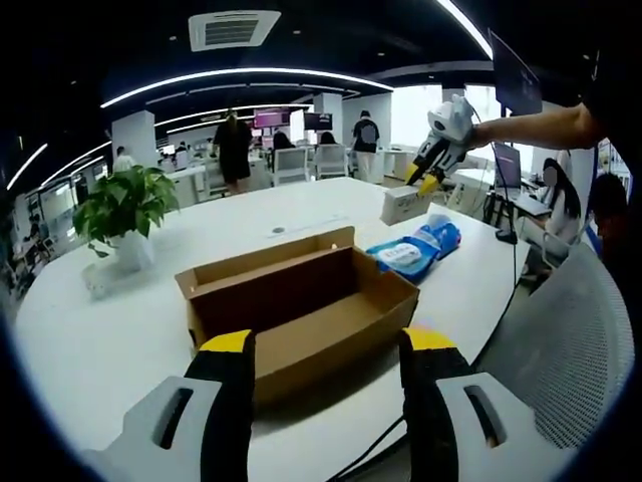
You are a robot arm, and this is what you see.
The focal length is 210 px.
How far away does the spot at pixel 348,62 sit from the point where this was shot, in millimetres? 3626
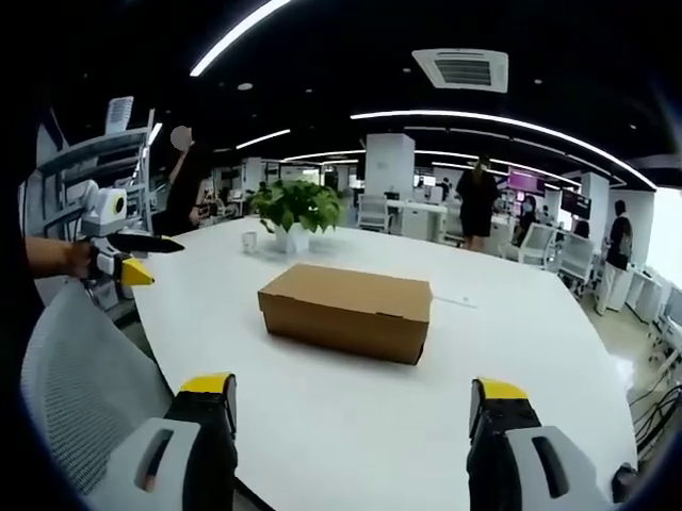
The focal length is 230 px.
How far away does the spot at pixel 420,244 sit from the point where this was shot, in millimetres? 1099
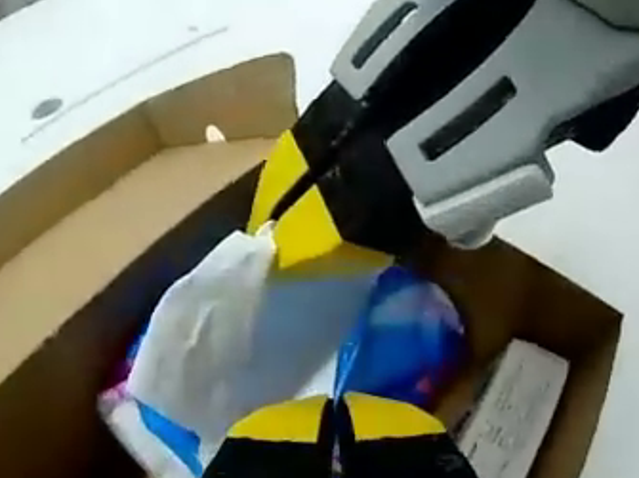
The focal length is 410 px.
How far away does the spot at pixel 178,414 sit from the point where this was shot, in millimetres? 107
